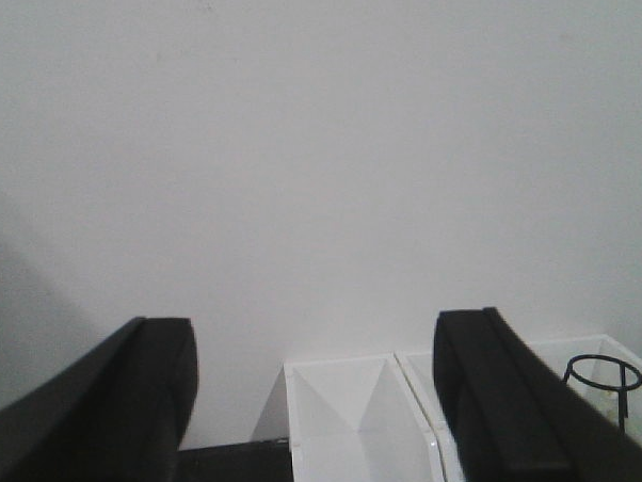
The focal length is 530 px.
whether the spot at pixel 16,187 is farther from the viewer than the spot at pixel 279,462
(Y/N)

N

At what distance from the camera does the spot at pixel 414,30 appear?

632 mm

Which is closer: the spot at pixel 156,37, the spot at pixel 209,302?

The spot at pixel 156,37

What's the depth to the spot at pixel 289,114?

638 mm

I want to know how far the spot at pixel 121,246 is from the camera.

652 mm

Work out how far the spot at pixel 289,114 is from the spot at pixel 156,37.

175 mm

